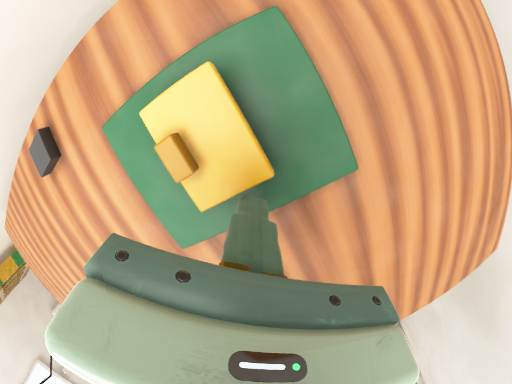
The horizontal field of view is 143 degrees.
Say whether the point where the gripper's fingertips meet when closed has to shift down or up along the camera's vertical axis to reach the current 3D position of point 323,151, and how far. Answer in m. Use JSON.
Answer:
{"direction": "up", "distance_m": 0.046}

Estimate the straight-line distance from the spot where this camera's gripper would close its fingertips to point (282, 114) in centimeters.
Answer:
7.7

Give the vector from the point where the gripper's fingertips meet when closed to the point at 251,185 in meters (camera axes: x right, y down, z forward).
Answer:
(0.001, -0.016, -0.011)

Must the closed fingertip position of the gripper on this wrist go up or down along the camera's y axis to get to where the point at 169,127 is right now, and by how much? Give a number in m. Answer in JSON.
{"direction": "up", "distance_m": 0.056}

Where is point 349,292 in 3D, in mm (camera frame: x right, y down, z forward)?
(35, 38, 65)

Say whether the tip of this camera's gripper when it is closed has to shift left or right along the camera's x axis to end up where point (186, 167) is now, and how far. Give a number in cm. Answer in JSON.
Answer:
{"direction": "left", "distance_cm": 4.0}

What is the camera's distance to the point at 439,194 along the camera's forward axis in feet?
0.590

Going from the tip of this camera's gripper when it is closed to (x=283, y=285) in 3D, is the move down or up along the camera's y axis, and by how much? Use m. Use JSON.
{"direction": "down", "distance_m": 0.019}

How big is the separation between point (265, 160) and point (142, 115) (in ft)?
0.309

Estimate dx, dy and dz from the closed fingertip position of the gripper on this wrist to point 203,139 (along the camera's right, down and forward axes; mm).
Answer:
(-31, -47, -22)

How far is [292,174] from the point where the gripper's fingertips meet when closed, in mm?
48

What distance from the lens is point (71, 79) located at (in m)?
0.143

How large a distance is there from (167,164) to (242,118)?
2.23 inches

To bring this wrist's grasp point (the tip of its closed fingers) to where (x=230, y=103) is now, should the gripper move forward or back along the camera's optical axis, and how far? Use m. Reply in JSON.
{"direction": "back", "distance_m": 0.032}

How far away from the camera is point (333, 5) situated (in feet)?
0.382

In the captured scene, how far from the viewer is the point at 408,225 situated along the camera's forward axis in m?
0.198

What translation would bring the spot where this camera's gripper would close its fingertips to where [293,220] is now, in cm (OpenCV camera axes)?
(4.1, 1.6, 4.7)

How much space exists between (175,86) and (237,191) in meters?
0.085

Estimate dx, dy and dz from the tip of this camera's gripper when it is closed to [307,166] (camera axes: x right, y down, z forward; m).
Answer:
(0.047, -0.034, 0.017)

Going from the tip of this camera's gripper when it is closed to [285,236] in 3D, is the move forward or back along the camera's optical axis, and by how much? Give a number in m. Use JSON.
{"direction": "forward", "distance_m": 0.055}
